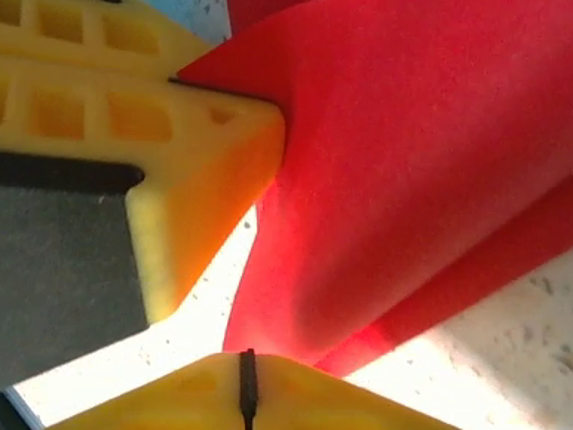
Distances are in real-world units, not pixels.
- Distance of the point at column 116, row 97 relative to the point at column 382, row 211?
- Approx. 4.5 cm.
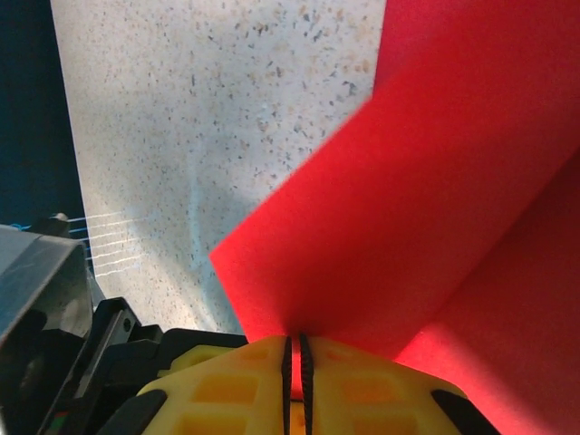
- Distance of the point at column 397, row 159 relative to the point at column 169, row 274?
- Approx. 23.3 cm.
